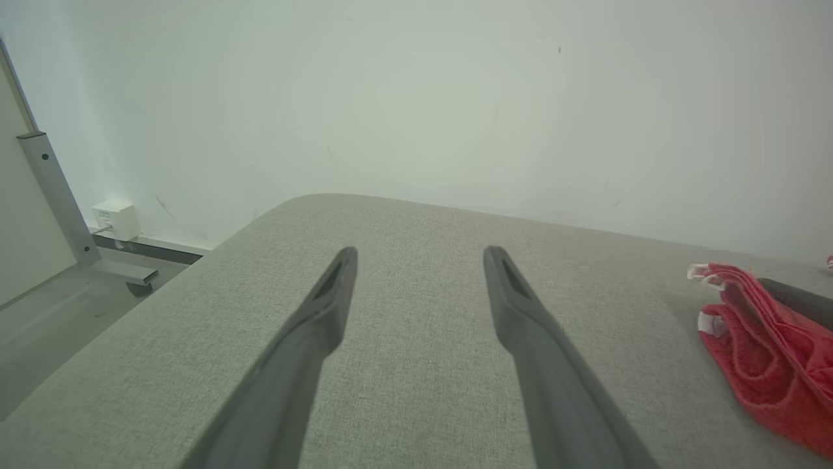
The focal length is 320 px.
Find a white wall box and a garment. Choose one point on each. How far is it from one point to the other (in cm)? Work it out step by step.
White wall box: pixel (116, 218), depth ≈ 81.0 cm
Garment: pixel (761, 352), depth ≈ 21.8 cm
Offset across the image ≈ 107.7 cm
Depth offset = 81.0 − 21.8 = 59.2 cm
Distance = √(offset across the image² + depth offset²) = √(107.7² + 59.2²) = 122.9 cm
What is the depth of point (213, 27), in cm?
58.8
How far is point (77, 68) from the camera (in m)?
0.666
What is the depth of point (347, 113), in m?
0.620
